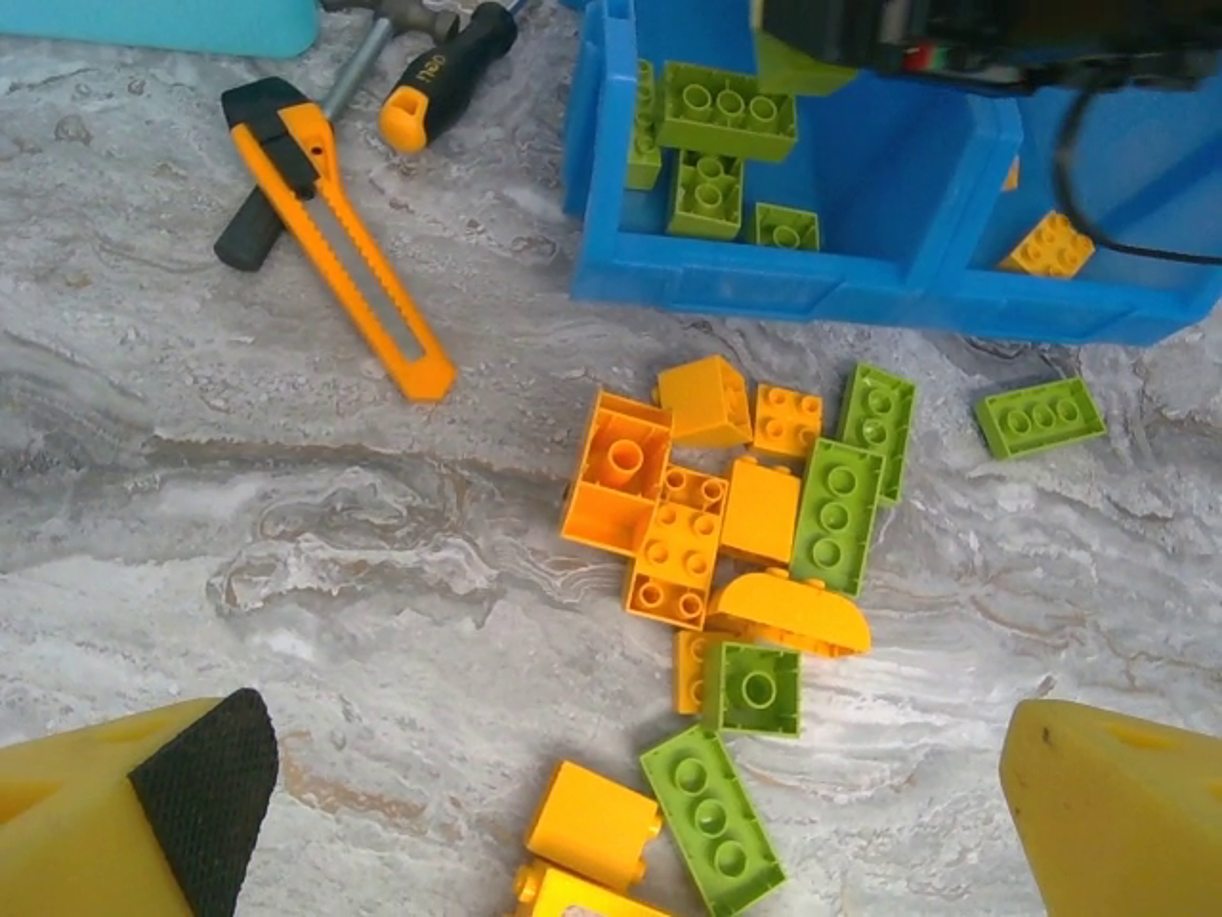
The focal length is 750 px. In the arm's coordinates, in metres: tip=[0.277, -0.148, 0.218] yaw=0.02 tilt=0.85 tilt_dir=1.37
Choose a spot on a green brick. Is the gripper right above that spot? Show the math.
Green brick: at (722, 841)
Going straight down, the gripper lands at: (499, 753)
Gap right in the image ≈ 0.083 m
Gap up in the image ≈ -0.031 m
Image right, in the arm's axes = (cos(yaw), sin(yaw)) = (cos(0.02), sin(0.02)) = (1.000, 0.020)
Image up, in the arm's axes = (-sin(yaw), cos(yaw)) = (-0.020, 1.000)
Move = gap right × image right + gap up × image up = 0.083 × (1.000, 0.020) + (-0.031) × (-0.020, 1.000) = (0.084, -0.029) m
Goal = tip + move = (0.277, -0.148) + (0.084, -0.029) = (0.361, -0.177) m
Distance to move = √(0.084² + (-0.029)²) = 0.089 m
Lined up (within 0.02 m)? 0.089 ≥ 0.02, so no
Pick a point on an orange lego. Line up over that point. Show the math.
Orange lego: at (592, 826)
Going straight down, the gripper lands at: (499, 753)
Gap right in the image ≈ 0.033 m
Gap up in the image ≈ -0.025 m
Image right, in the arm's axes = (cos(yaw), sin(yaw)) = (cos(0.02), sin(0.02)) = (1.000, 0.020)
Image up, in the arm's axes = (-sin(yaw), cos(yaw)) = (-0.020, 1.000)
Move = gap right × image right + gap up × image up = 0.033 × (1.000, 0.020) + (-0.025) × (-0.020, 1.000) = (0.034, -0.024) m
Goal = tip + move = (0.277, -0.148) + (0.034, -0.024) = (0.311, -0.172) m
Distance to move = √(0.034² + (-0.024)²) = 0.042 m
Lined up to begin with (within 0.02 m)? 0.042 ≥ 0.02, so no
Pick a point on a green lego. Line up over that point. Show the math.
Green lego: at (1037, 419)
Going straight down, the gripper lands at: (499, 753)
Gap right in the image ≈ 0.257 m
Gap up in the image ≈ 0.156 m
Image right, in the arm's axes = (cos(yaw), sin(yaw)) = (cos(0.02), sin(0.02)) = (1.000, 0.020)
Image up, in the arm's axes = (-sin(yaw), cos(yaw)) = (-0.020, 1.000)
Move = gap right × image right + gap up × image up = 0.257 × (1.000, 0.020) + 0.156 × (-0.020, 1.000) = (0.254, 0.161) m
Goal = tip + move = (0.277, -0.148) + (0.254, 0.161) = (0.531, 0.013) m
Distance to move = √(0.254² + 0.161²) = 0.301 m
Lined up to begin with (within 0.02 m)? 0.301 ≥ 0.02, so no
